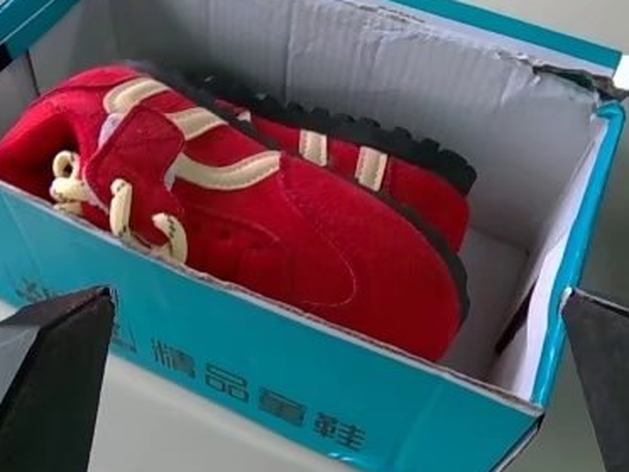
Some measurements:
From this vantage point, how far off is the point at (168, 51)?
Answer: about 30.6cm
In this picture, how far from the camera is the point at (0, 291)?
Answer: about 25.9cm
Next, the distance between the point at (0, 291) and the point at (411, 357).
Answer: about 17.6cm
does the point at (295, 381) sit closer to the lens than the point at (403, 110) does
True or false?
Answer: true
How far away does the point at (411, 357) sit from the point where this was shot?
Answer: about 16.6cm
